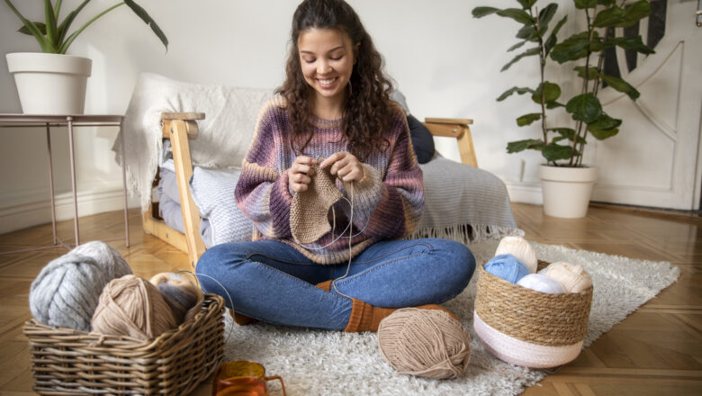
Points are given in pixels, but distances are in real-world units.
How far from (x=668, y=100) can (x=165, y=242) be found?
2.55m

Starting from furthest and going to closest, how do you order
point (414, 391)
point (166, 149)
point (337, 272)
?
point (166, 149) > point (337, 272) > point (414, 391)

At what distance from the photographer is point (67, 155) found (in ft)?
7.09

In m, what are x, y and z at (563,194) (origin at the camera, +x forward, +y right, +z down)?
(2.43, 1.07, -0.02)

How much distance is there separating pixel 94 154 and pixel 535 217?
2.20m

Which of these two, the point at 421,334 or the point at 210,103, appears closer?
the point at 421,334

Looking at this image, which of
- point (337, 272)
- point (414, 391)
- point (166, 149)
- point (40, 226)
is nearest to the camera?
point (414, 391)

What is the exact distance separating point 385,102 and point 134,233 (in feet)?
4.42

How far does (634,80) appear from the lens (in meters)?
2.58

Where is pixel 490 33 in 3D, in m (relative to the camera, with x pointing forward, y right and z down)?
(2.75, 0.80, -0.94)

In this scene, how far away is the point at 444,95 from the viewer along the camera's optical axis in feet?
9.37

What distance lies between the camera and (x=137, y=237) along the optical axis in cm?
195

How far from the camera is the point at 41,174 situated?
6.79ft

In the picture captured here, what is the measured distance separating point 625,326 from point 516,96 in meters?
1.89

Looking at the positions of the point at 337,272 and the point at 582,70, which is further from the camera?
the point at 582,70

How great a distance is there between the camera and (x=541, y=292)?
854mm

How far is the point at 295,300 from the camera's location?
1003 mm

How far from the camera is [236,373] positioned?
0.79 m

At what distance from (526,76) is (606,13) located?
25.7 inches

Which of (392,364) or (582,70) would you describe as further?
(582,70)

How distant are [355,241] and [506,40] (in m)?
2.08

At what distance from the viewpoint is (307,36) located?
3.35 ft

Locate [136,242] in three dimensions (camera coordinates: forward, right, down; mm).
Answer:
(1864, -832, 173)
